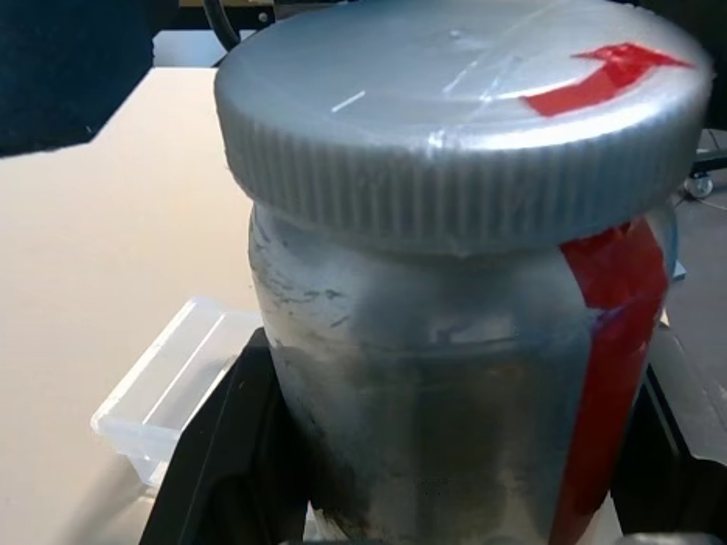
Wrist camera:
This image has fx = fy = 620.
### Please tell me the depth of pixel <704, 232> as seen from the camera.
(A) 37.0 inches
(B) 62.0 inches
(B) 62.0 inches

### camera to pixel <252, 95> distance pls
(A) 2.6 inches
(B) 1.3 inches
(A) 2.6 inches

### Work out how far pixel <463, 486> is from the camera's viewpoint.
(A) 3.1 inches
(B) 4.3 inches
(A) 3.1 inches

### Pixel <149, 160> and pixel <409, 522>: which one is nearer to the camera?
(A) pixel <409, 522>
(B) pixel <149, 160>
(A) pixel <409, 522>

